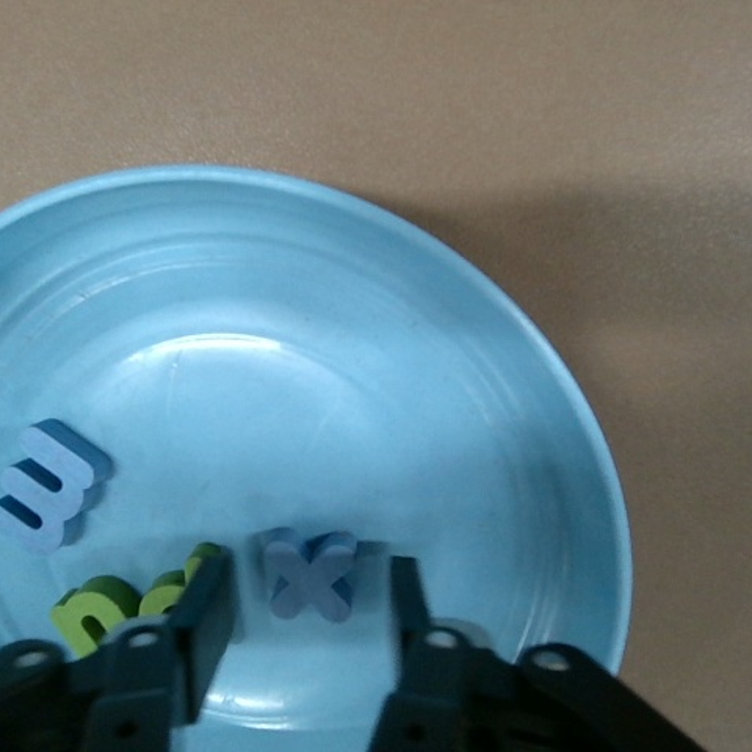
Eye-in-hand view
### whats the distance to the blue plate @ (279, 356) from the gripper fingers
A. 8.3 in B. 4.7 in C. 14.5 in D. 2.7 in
D.

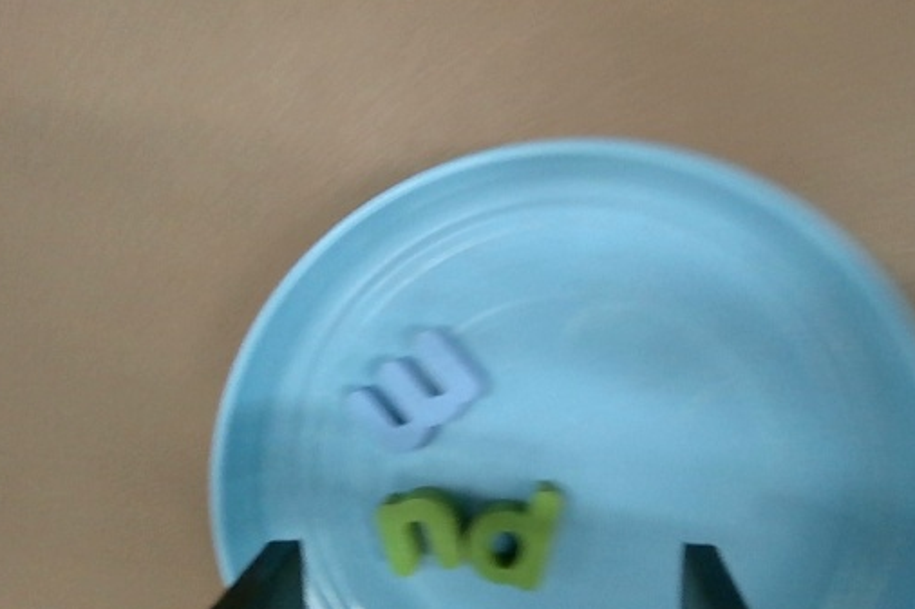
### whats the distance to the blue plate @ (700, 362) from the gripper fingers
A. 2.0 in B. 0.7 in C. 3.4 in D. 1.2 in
C.

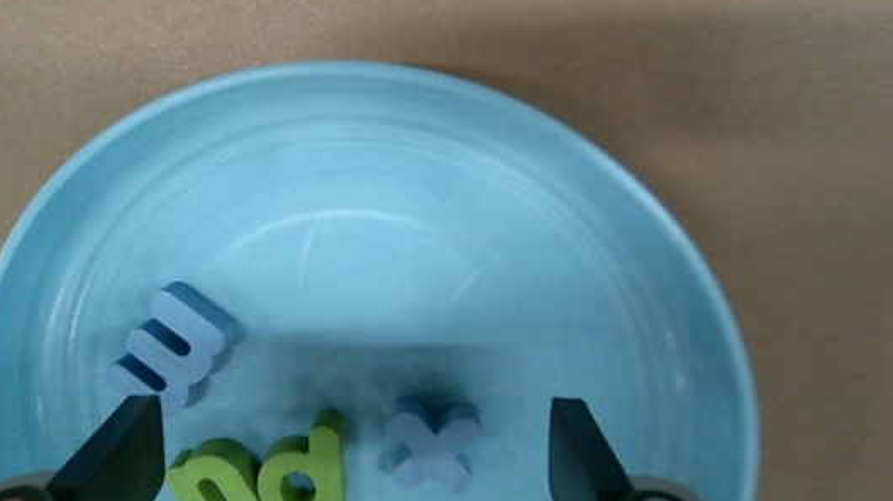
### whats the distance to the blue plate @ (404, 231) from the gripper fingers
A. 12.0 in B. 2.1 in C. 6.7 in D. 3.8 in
B.

